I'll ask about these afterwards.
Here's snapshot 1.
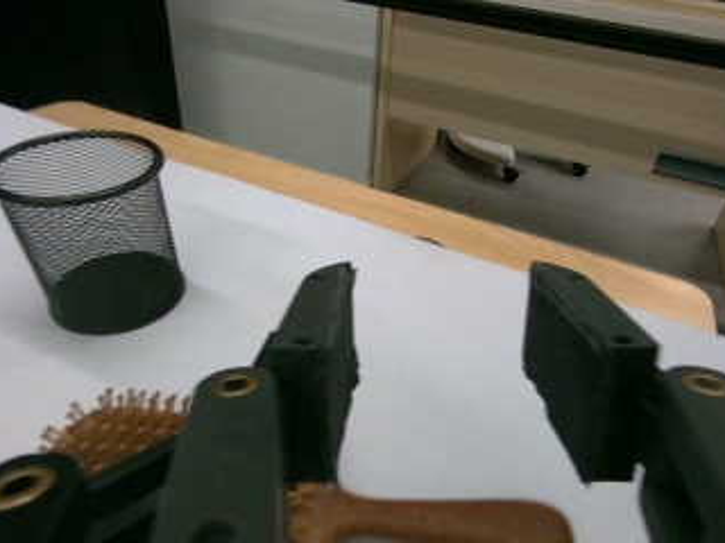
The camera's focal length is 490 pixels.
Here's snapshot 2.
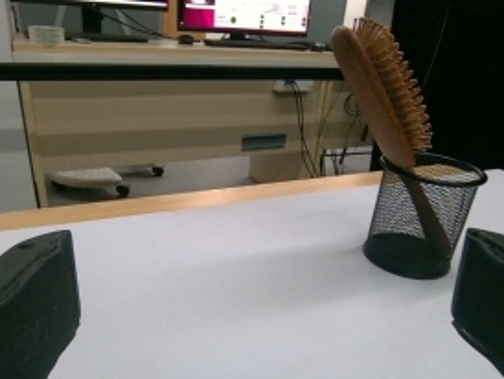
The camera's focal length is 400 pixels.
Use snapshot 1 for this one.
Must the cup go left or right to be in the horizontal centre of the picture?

right

